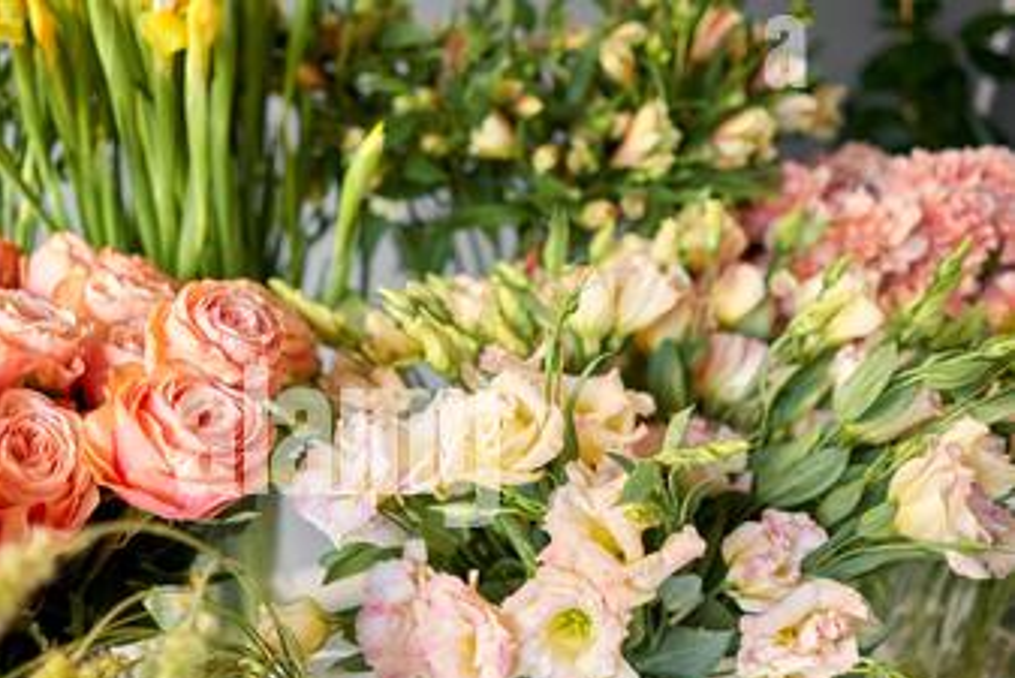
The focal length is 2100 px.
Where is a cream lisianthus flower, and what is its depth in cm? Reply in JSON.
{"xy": [612, 537], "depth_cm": 111.8}
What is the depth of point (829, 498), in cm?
117.0
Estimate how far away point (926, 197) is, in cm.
151.8
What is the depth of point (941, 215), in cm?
151.3
